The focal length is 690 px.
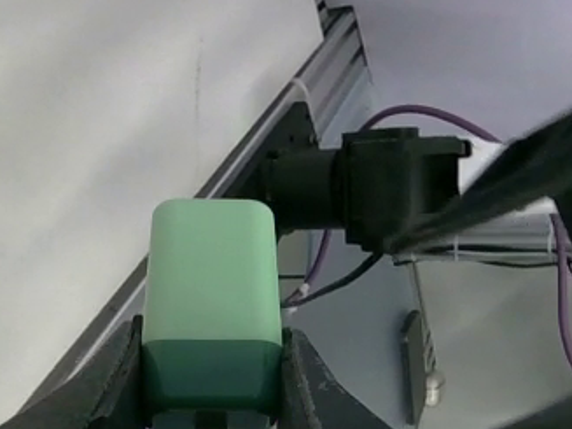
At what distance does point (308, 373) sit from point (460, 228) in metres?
0.081

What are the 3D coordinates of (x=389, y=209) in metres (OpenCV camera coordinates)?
(0.069, -0.003, 0.469)

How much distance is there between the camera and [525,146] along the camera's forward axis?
0.730ft

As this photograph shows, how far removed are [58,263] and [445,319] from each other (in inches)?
32.02

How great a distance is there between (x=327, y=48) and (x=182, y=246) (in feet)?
1.913

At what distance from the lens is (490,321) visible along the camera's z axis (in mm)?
1045

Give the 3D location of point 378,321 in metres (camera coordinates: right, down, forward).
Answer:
(0.110, 0.128, 0.821)

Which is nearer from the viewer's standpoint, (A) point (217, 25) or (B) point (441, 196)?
(B) point (441, 196)

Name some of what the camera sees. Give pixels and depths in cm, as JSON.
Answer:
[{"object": "light green plug", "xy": [210, 305], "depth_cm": 12.6}]

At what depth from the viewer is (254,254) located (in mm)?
134

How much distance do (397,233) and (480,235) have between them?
40.2 centimetres

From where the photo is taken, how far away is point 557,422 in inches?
6.64

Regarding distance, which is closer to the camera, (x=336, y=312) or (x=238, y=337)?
(x=238, y=337)

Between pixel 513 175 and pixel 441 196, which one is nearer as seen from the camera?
pixel 513 175

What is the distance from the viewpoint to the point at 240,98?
53.1cm

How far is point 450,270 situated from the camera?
3.295 feet

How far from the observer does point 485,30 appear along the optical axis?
71.9 centimetres

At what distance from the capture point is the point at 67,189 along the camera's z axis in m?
0.358
